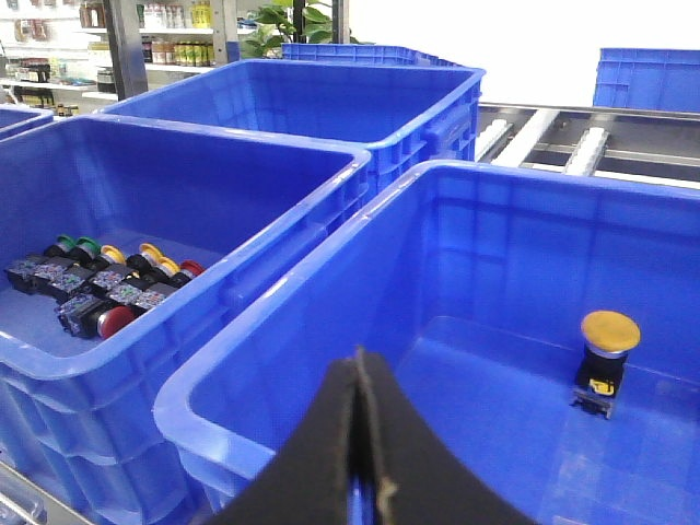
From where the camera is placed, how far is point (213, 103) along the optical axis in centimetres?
86.6

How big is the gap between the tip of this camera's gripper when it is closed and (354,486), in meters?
0.026

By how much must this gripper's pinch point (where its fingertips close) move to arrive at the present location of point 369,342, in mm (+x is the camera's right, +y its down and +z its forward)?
(14, 40, 299)

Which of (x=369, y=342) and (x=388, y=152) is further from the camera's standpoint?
(x=388, y=152)

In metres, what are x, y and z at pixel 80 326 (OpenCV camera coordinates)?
(-0.267, 0.077, 0.544)

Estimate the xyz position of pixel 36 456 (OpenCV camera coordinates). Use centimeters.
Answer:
(-20.3, 13.5, 35.6)

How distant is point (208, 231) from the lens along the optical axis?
655 mm

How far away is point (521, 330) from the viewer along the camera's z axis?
1.614 feet

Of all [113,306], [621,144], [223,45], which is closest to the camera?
[113,306]

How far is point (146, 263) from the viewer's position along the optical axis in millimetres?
607

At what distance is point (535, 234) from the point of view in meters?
0.440

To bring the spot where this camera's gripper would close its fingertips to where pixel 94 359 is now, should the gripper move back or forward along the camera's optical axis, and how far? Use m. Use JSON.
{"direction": "forward", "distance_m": 0.155}

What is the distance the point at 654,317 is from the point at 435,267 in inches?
7.01

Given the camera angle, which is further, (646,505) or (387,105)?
(387,105)

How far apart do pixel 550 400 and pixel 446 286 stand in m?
0.134

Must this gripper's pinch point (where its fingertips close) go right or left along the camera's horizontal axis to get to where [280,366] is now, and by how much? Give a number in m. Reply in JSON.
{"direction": "left", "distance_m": 0.041}

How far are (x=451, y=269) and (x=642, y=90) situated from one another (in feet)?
3.464

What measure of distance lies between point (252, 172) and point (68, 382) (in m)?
0.335

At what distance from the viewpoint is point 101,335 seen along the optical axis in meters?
0.528

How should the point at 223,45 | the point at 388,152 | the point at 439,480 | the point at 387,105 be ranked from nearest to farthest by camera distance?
the point at 439,480 → the point at 388,152 → the point at 387,105 → the point at 223,45

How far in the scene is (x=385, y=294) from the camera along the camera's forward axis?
0.425 metres

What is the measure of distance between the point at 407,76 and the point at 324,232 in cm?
43.9

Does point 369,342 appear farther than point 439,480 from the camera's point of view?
Yes

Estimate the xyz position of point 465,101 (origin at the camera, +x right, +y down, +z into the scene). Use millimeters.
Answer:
(150, -188, 684)

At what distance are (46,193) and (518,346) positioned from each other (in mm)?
567

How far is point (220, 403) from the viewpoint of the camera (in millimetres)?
268

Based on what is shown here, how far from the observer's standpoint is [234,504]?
0.066 meters
